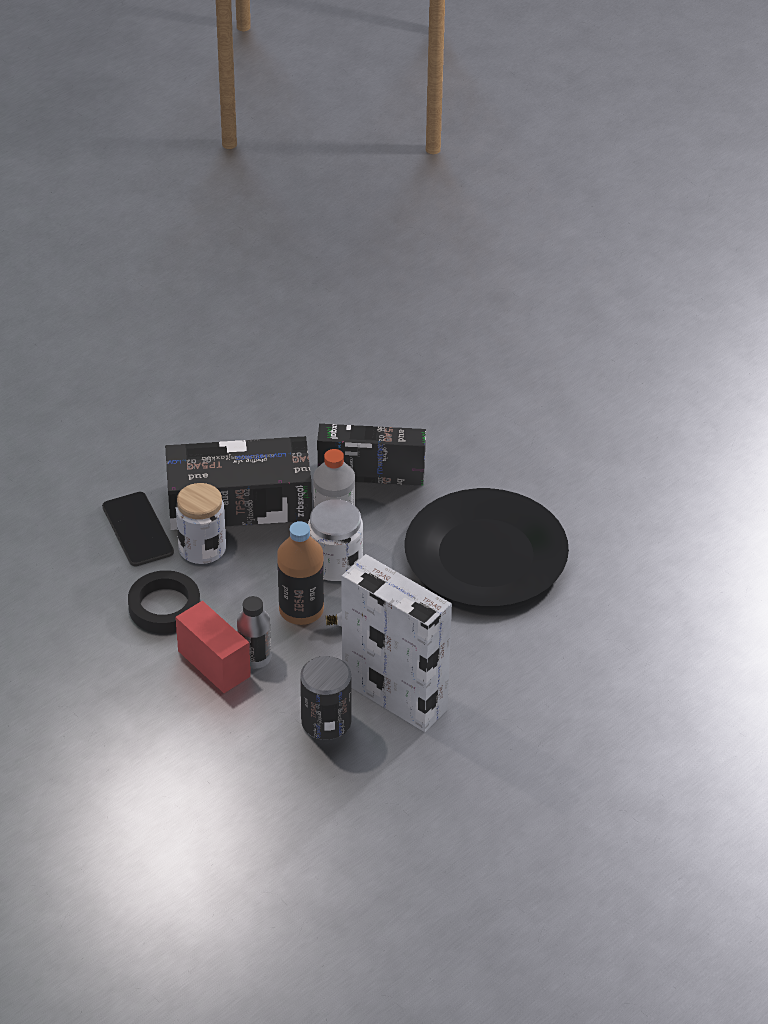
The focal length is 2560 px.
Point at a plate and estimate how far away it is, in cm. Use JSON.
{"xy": [486, 547], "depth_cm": 403.2}
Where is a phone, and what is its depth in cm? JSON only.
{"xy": [137, 529], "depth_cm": 404.8}
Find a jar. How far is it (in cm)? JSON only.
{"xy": [200, 523], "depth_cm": 393.6}
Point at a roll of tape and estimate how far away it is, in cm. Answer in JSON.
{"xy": [153, 585], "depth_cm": 395.6}
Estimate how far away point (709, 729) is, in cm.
377.9
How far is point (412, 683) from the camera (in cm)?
371.4
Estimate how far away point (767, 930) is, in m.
3.525
